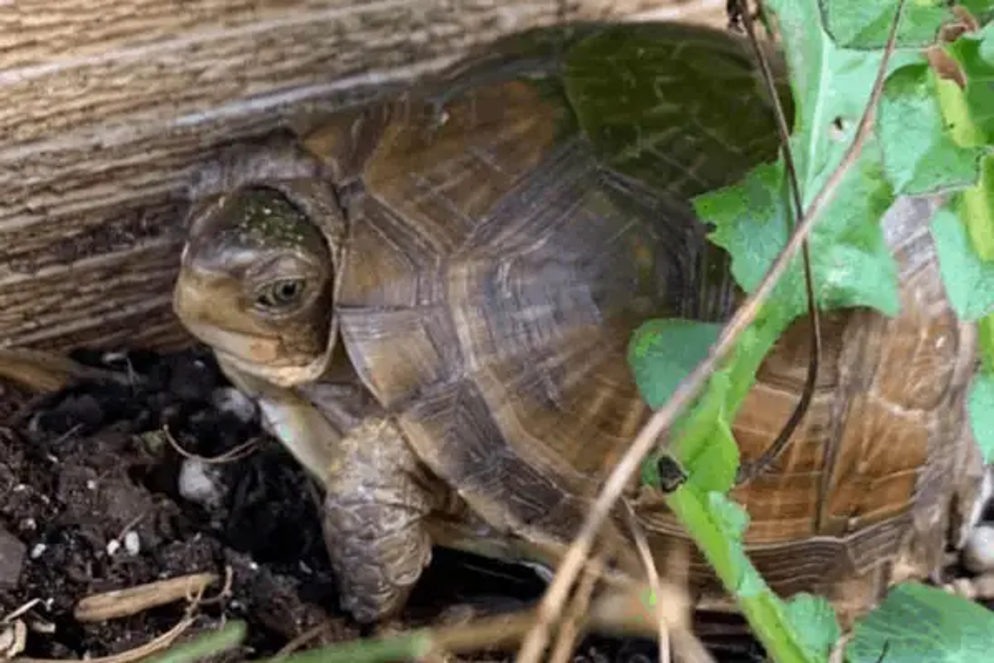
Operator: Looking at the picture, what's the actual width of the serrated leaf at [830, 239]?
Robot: approximately 3.1 centimetres
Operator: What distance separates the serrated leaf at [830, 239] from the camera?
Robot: approximately 32.5 centimetres
